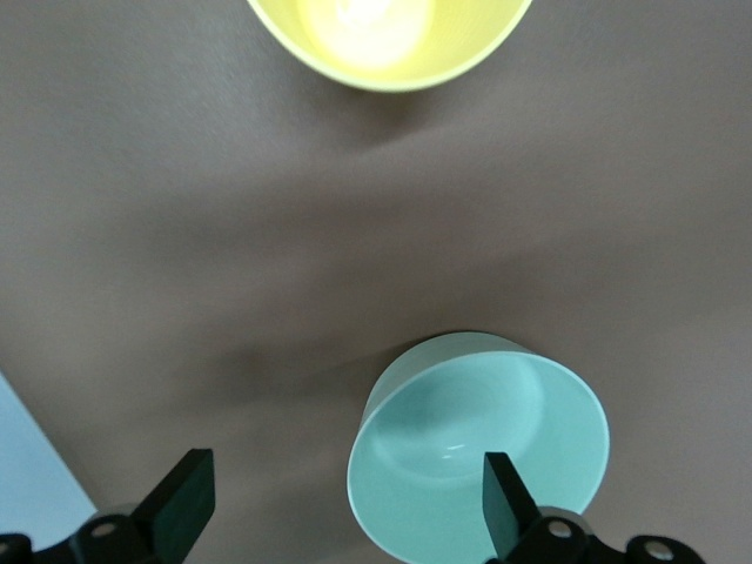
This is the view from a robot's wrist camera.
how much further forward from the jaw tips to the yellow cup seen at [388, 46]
1.0 inches.

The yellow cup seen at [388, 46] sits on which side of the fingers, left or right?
Right.

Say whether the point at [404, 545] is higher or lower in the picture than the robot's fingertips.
Lower.

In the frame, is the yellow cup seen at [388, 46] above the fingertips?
Yes.

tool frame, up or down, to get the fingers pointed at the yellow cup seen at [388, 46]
Up.

